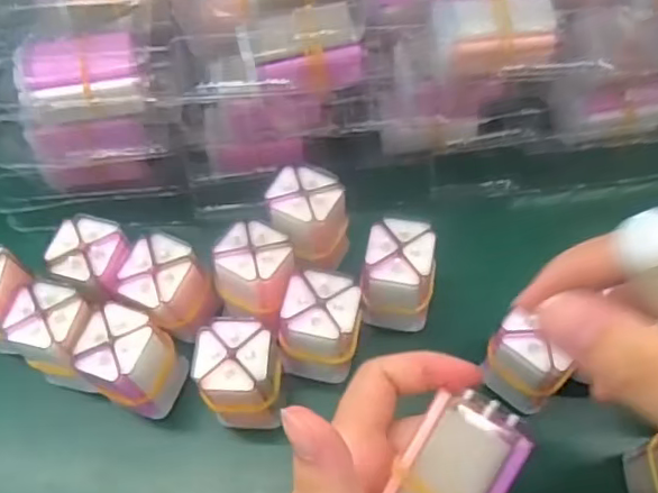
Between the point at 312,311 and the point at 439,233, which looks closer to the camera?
the point at 312,311

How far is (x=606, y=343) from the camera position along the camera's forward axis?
0.166 m

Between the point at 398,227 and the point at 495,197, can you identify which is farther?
the point at 495,197

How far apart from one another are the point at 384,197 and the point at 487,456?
218mm

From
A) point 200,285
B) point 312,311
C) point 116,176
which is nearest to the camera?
point 312,311

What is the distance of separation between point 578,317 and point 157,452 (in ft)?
0.722

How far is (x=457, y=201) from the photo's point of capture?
39.3 centimetres

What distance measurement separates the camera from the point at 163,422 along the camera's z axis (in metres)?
0.323

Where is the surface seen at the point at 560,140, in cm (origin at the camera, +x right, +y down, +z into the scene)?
(13.1, -5.9, 37.6)

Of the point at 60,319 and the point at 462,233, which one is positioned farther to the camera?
the point at 462,233

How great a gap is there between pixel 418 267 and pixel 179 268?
0.111m

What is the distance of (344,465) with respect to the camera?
0.639 feet

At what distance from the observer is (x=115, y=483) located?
308 mm

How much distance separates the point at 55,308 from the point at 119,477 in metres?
0.087

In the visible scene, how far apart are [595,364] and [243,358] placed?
0.156 m

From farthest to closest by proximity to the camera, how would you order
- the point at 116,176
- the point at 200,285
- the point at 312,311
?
the point at 116,176
the point at 200,285
the point at 312,311

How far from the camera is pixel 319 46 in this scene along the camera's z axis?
0.308 metres

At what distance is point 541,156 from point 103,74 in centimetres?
24.0

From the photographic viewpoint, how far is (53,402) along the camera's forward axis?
1.075 ft

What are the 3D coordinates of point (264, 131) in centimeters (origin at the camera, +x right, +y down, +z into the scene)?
(-3.6, -6.3, 36.3)

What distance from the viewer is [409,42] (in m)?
0.357

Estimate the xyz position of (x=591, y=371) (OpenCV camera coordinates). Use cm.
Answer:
(6.7, 3.2, 17.0)

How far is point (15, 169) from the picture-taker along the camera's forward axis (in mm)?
337
